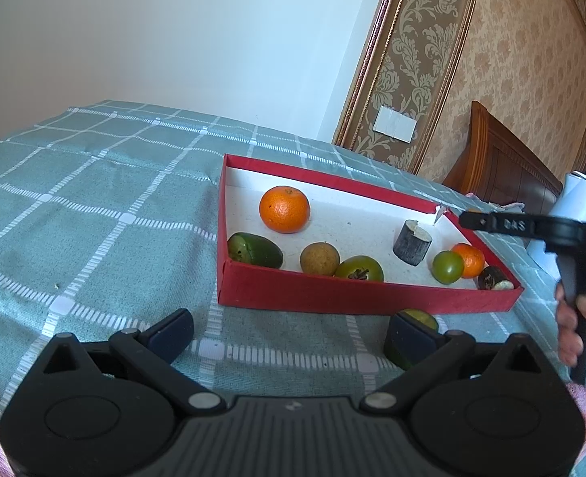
Operator: How far is the point at x=270, y=229 from where the picture was taken? No need to be exact.
Robot: 263 millimetres.
Operator: Next, the distance between the point at x=483, y=400 and the point at x=342, y=304. No need to be exact.
Robot: 137 millimetres.
Operator: How far into the scene is the point at x=230, y=113, counting from the camera? No need to be exact.
Robot: 824 millimetres.
Operator: How far are the point at x=51, y=230 and the point at x=189, y=151 from each other? No need to be exact.
Robot: 242 millimetres.
Operator: camera to the point at x=342, y=304 distance pls
No need to be exact.
Robot: 188 millimetres.
Operator: How much distance separates the camera from the point at x=51, y=230? No need to be exact.
Robot: 170 millimetres.
